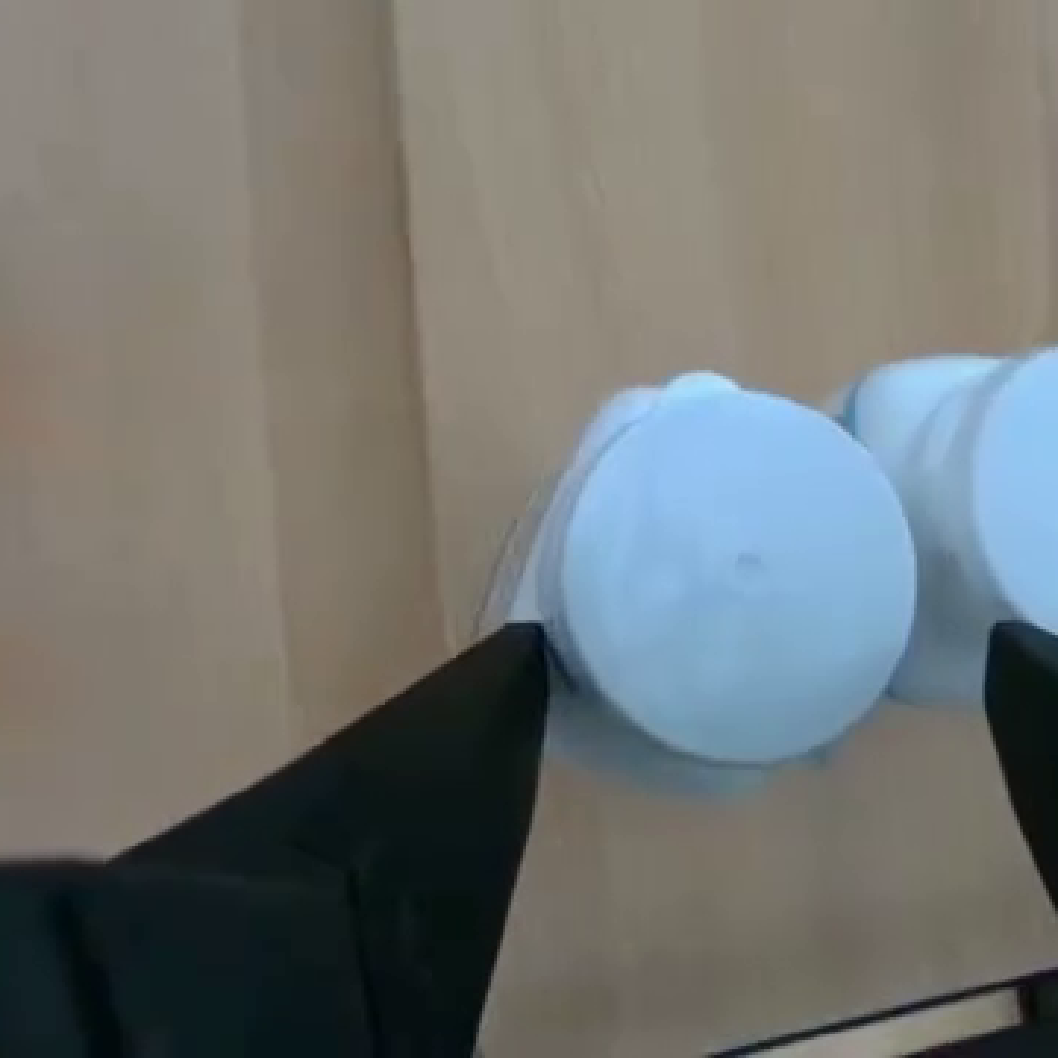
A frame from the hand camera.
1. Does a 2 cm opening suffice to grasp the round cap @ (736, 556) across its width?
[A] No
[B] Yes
[A]
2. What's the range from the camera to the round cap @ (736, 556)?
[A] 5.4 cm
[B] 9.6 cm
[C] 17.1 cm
[B]
